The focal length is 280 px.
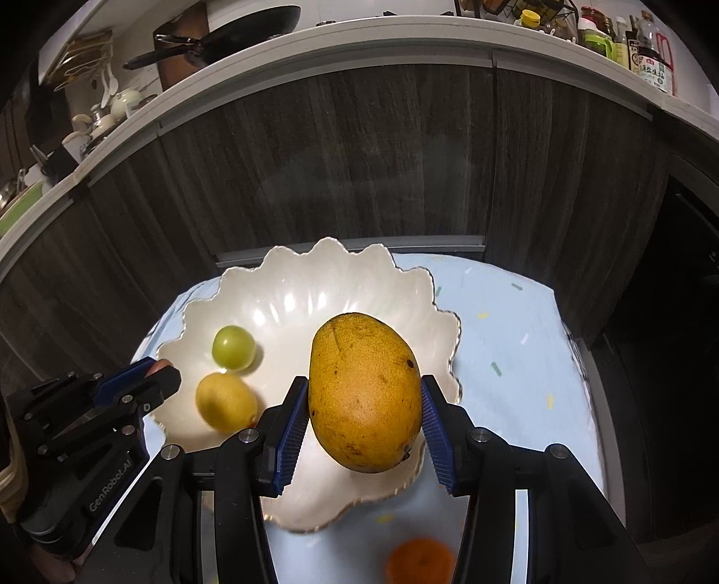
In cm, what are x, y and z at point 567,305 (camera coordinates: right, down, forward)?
(51.6, -1.0, 56.2)

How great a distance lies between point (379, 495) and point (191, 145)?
574 mm

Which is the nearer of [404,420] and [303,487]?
[404,420]

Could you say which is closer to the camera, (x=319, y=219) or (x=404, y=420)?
(x=404, y=420)

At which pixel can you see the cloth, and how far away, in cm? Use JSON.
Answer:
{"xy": [517, 337], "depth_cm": 25.7}

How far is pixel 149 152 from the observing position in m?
0.366

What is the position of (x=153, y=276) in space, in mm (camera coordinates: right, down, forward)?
(-615, -97, 637)

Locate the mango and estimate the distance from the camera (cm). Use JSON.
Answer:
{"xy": [365, 391], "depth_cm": 9.8}

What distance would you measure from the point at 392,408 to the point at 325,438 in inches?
1.15

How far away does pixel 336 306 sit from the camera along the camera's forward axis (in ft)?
1.002

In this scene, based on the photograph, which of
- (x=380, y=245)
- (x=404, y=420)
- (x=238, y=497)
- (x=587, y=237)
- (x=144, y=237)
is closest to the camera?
(x=238, y=497)

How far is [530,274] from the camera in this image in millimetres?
517

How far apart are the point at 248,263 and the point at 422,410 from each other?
550 millimetres

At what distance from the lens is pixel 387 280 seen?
0.279 m

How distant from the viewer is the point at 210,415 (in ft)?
0.654

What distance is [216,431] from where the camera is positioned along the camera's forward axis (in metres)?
0.220

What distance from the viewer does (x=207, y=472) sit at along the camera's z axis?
0.207 ft

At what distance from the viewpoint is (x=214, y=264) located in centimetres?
58.6

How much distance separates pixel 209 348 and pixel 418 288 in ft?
0.760
